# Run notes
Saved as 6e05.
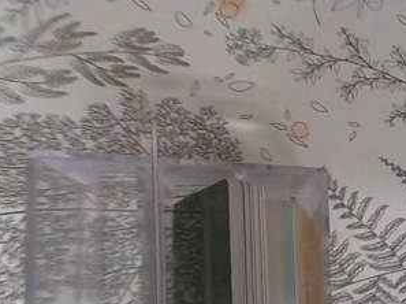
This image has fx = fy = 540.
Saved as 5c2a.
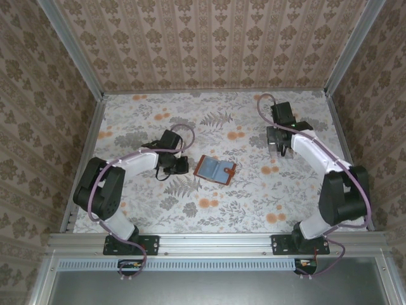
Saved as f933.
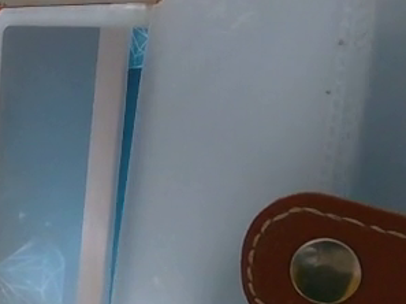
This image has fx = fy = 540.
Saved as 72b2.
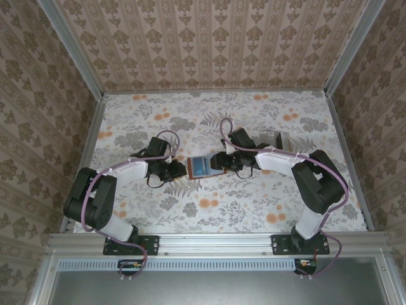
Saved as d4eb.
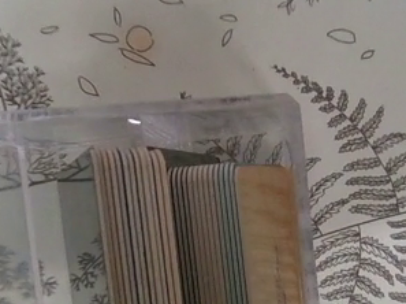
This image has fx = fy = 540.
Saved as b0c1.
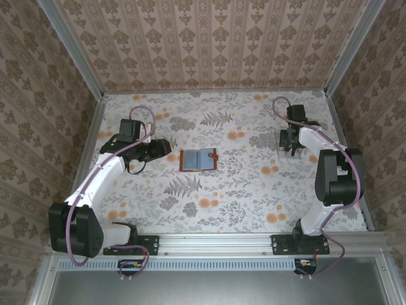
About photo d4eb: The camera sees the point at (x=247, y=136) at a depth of 154 millimetres.
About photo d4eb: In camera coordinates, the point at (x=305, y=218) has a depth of 154 millimetres.
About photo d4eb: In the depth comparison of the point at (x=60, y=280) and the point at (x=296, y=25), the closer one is the point at (x=60, y=280).
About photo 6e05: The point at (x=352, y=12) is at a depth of 262 millimetres.
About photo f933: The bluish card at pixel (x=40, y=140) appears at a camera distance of 147 millimetres.
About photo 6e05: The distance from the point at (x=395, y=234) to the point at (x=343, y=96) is 66 millimetres.
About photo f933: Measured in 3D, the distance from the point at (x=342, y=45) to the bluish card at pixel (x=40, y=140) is 89 millimetres.
